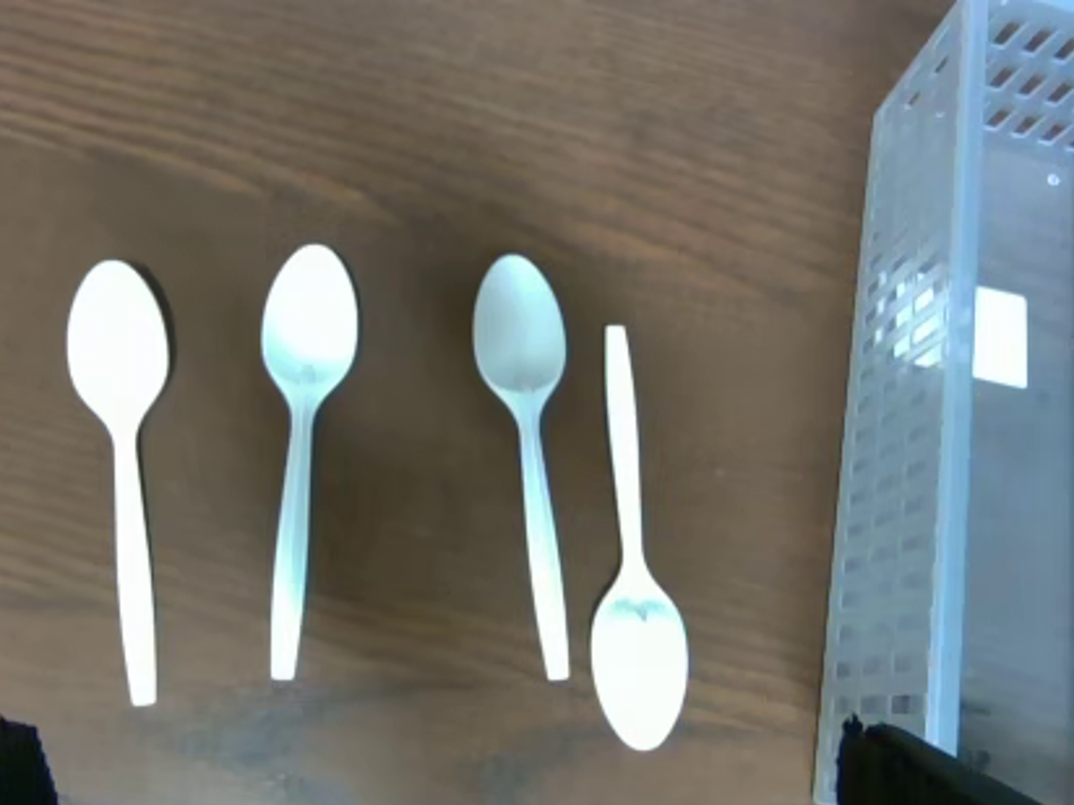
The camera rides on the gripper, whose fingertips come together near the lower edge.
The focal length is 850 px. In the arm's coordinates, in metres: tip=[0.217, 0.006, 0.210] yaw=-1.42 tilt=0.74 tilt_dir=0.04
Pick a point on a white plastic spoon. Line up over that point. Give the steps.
White plastic spoon: at (118, 329)
Going straight down, the gripper lands at: (369, 731)
Error right in the picture ≈ -0.101 m
Error up in the picture ≈ 0.148 m
Picture right, in the arm's axes = (cos(yaw), sin(yaw)) = (cos(-1.42), sin(-1.42)) = (0.150, -0.989)
Picture up, in the arm's axes = (-sin(yaw), cos(yaw)) = (0.989, 0.150)
Move = error right × picture right + error up × picture up = -0.101 × (0.150, -0.989) + 0.148 × (0.989, 0.150) = (0.131, 0.122) m
Goal = tip + move = (0.217, 0.006) + (0.131, 0.122) = (0.348, 0.128) m
Length of the move = √(0.131² + 0.122²) = 0.179 m
Already lined up (within 0.02 m)? 0.179 ≥ 0.02, so no
